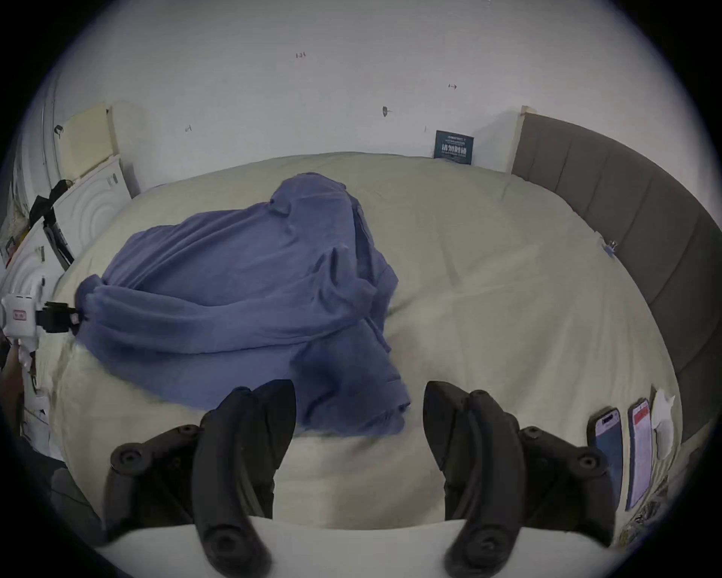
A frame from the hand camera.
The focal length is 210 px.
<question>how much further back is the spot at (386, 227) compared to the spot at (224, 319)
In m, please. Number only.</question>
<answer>0.090</answer>
